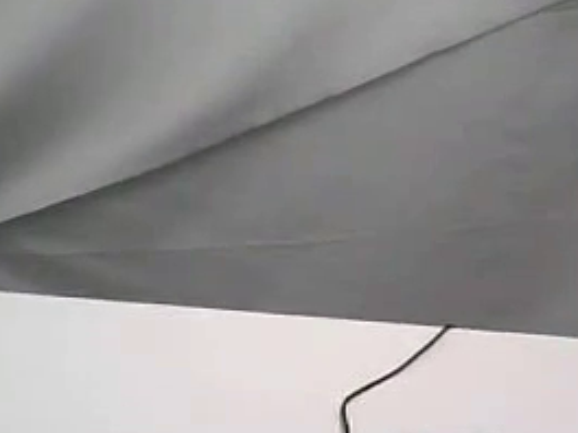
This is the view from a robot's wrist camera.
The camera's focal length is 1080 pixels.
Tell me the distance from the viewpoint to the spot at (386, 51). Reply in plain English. The estimated depth of the spot at (386, 51) from the camera is 47.9 in.
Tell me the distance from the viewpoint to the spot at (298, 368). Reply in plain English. The estimated depth of the spot at (298, 368) from the camera is 27.2 in.
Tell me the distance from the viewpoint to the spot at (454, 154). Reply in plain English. The estimated depth of the spot at (454, 154) from the camera is 49.0 in.
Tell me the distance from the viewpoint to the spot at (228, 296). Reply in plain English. The estimated depth of the spot at (228, 296) from the camera is 54.4 in.
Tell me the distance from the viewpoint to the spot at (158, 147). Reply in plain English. The estimated depth of the spot at (158, 147) from the camera is 52.2 in.
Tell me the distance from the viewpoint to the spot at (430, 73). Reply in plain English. The estimated depth of the spot at (430, 73) from the camera is 47.9 in.
